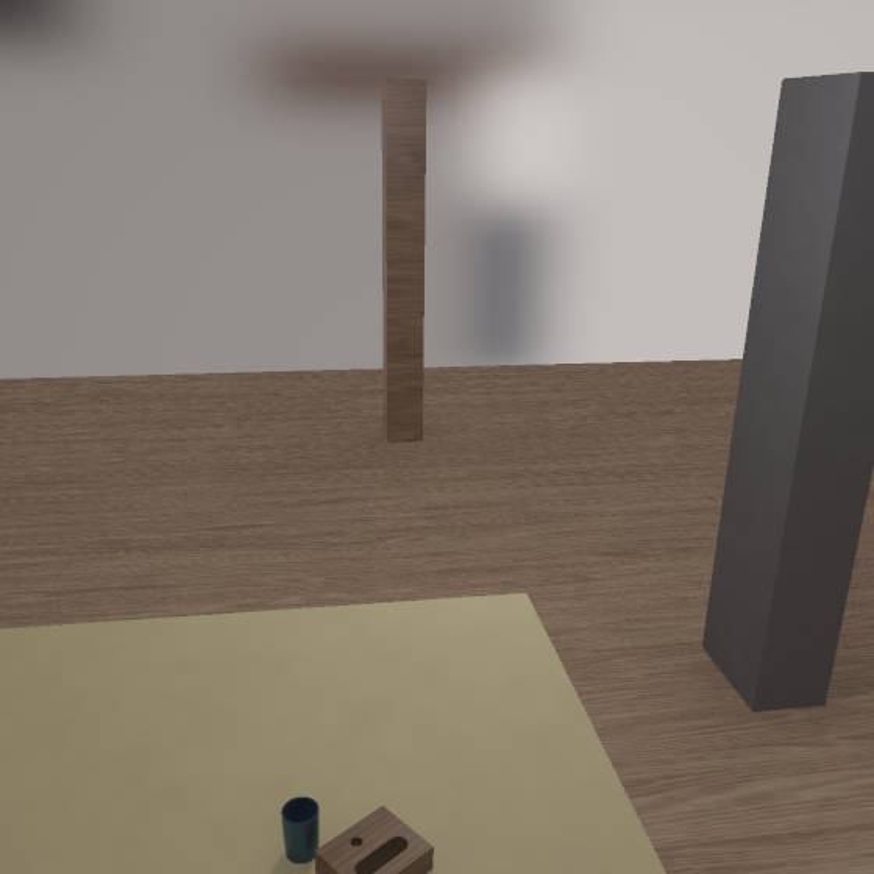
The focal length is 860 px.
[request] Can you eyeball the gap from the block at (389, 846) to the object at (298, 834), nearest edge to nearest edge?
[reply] 10 mm.
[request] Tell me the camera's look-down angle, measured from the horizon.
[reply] 20°.
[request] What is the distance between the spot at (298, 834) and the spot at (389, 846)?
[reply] 76 mm.
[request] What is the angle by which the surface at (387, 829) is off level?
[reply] 1°.
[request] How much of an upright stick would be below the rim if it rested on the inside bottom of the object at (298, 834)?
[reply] 42 mm.
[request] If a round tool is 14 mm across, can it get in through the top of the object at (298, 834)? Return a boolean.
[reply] True
